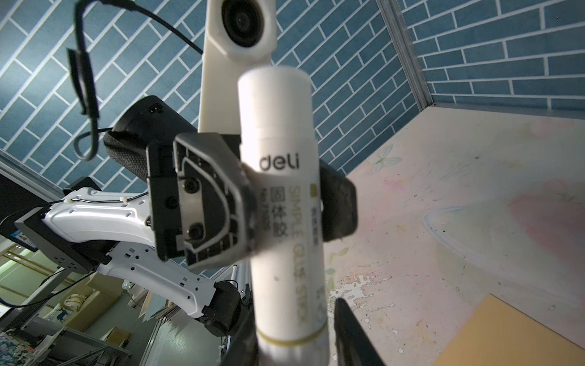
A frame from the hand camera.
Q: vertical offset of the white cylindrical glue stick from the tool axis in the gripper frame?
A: It's 7.0 centimeters up.
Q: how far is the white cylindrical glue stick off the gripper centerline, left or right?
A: Roughly 0.4 centimeters left for the white cylindrical glue stick.
